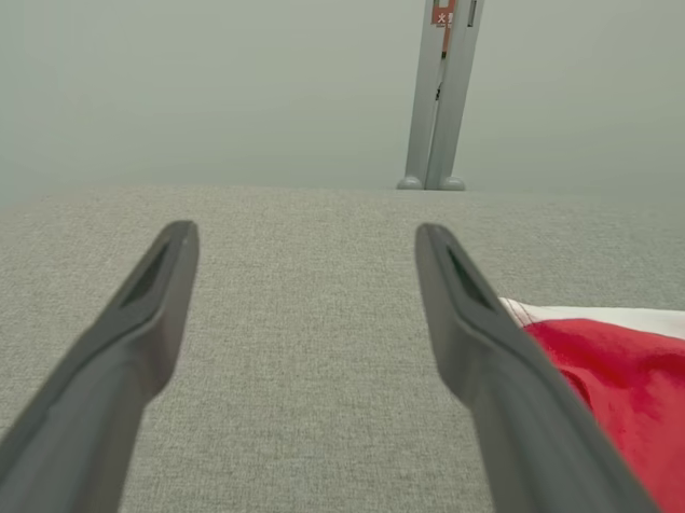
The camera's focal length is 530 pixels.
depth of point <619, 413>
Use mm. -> 251
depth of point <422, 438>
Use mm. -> 257
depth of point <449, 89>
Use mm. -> 754
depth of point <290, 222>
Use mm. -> 417
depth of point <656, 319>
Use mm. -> 292
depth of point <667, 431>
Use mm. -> 240
